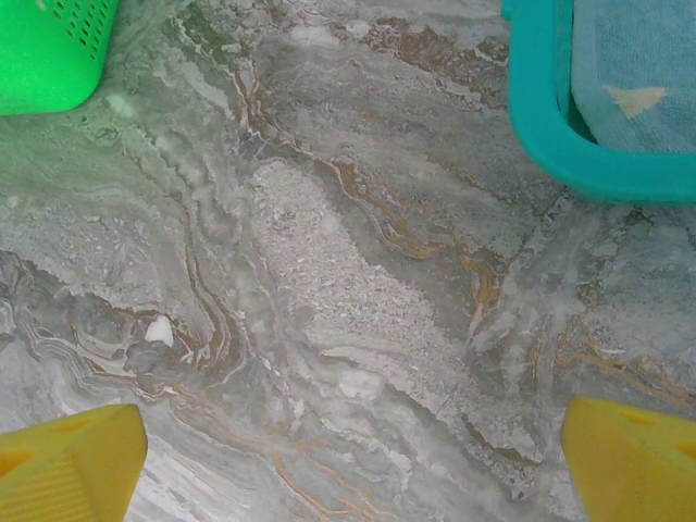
Is the teal basket at (544, 120) neither left of the centre nor in the exact middle of the photo?
[A] yes
[B] no
A
Sharing only one half of the picture, left or right, which half would mostly leave out the teal basket at (544, 120)?
[A] left
[B] right
A
To move the spotted towel at (643, 77) away from the middle of the image, do I slide it right or left?
[A] left
[B] right
B
